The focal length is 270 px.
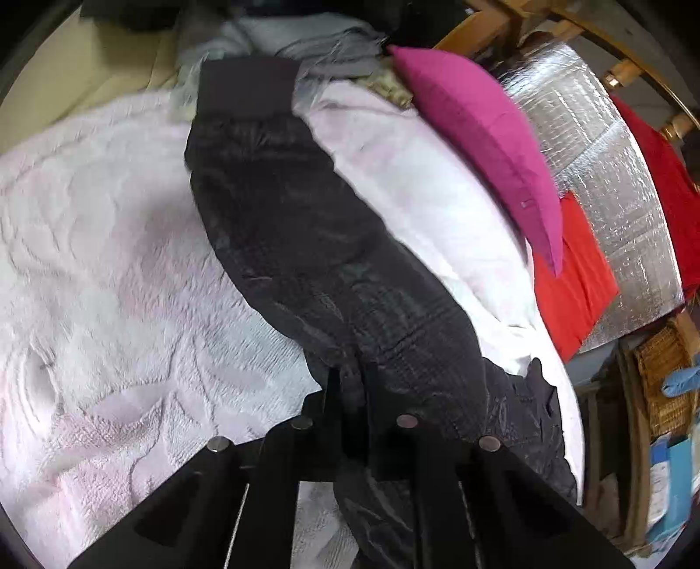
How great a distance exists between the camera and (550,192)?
0.883 ft

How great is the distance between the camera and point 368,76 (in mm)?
261

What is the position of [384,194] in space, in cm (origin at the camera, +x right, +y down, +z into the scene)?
(4.1, -12.2, 29.3)

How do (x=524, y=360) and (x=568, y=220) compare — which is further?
(x=568, y=220)

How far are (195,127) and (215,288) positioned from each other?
0.10 metres

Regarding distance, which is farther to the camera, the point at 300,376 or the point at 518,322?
the point at 518,322

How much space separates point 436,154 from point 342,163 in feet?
0.44

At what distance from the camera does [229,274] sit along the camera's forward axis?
0.413 ft

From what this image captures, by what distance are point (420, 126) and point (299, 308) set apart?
0.32 metres

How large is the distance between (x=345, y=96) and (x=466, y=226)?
9.12 inches

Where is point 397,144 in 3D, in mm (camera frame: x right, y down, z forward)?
(62, -200, 299)

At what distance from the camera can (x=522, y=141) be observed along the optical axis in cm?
25.4

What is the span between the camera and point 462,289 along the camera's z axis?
0.867 ft

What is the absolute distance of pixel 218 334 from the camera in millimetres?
111

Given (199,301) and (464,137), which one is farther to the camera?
(464,137)

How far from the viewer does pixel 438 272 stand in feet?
0.80

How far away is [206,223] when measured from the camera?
0.12 metres
